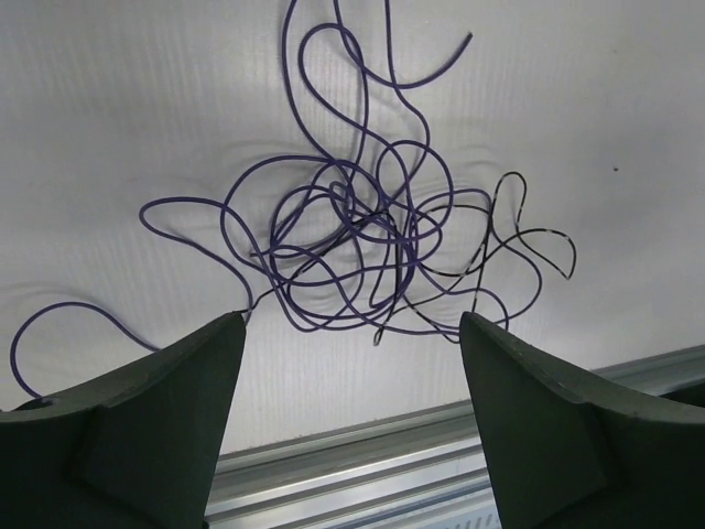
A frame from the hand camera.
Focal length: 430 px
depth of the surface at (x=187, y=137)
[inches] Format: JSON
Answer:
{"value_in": 7.1}
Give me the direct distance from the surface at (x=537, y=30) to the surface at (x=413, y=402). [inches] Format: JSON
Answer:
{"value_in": 9.1}
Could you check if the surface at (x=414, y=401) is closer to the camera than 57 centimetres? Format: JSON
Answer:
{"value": true}
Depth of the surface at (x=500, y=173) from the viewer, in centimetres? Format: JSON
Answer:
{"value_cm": 23.0}
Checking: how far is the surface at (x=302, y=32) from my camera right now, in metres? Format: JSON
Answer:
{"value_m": 0.174}
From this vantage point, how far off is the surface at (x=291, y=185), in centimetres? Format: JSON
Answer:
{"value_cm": 20.2}
